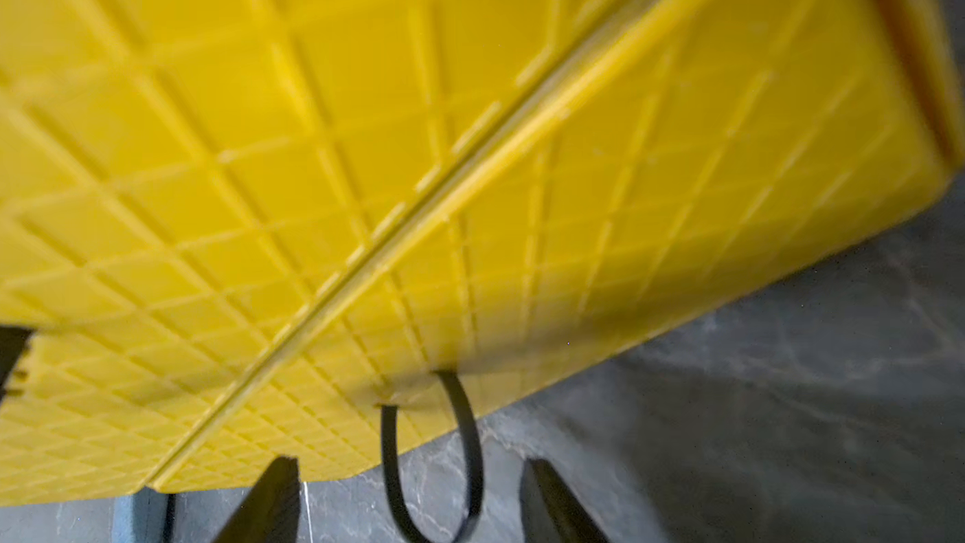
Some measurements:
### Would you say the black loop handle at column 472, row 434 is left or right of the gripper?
Right.

